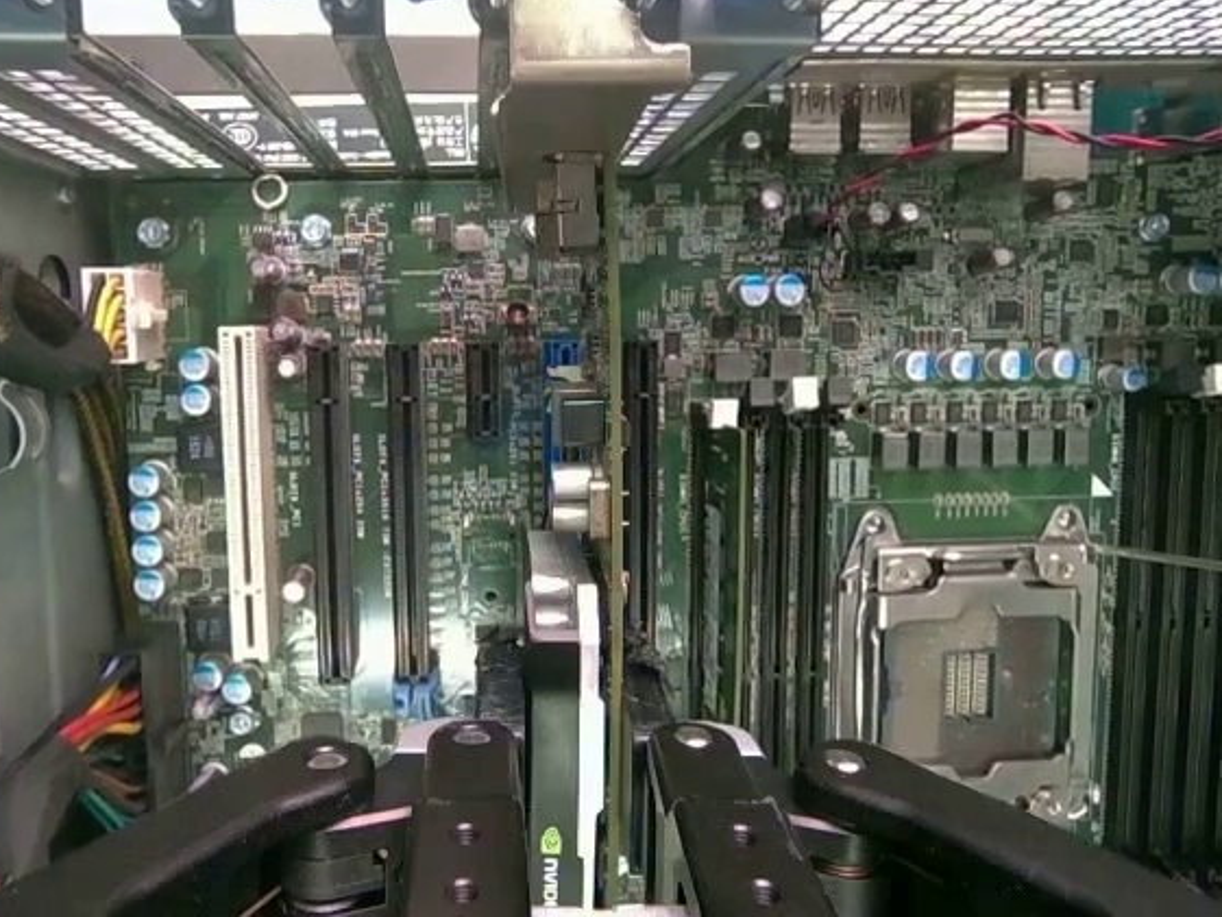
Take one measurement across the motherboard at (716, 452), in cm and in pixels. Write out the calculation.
Physical size ≈ 27.8 cm
Edge pixels: (129, 407), (1130, 485)
Size in the image = √((1130 - 129)² + (485 - 407)²) = 1004 px
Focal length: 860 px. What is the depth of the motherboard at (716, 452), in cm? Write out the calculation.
Depth = focal length · physical size / size in the image = 860 · 27.8 / 1004 = 23.8 cm
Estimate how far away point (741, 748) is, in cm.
10.9
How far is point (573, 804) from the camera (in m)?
0.131
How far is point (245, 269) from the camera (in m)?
0.224
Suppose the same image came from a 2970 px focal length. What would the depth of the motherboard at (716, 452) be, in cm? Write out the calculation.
Depth = focal length · physical size / size in the image = 2970 · 27.8 / 1004 = 82.2 cm
